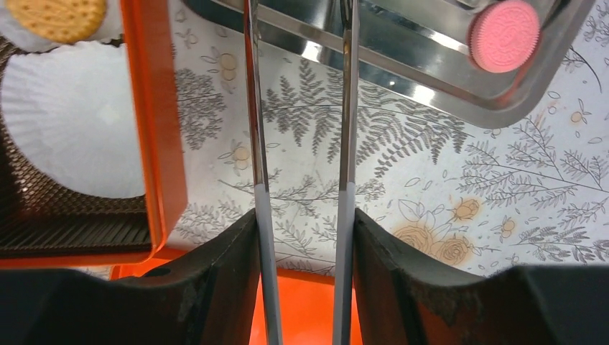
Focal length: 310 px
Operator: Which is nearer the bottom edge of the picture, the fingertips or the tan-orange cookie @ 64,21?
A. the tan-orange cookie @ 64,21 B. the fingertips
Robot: B.
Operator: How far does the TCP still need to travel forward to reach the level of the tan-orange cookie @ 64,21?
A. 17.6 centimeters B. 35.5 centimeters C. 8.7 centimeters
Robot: C.
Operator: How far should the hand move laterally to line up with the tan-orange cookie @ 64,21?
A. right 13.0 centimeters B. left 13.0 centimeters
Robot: B.
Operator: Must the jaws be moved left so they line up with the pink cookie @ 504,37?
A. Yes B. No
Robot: B.
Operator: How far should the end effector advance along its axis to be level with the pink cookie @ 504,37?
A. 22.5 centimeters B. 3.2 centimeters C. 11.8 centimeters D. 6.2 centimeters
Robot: C.
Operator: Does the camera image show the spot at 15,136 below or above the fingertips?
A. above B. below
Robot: A.
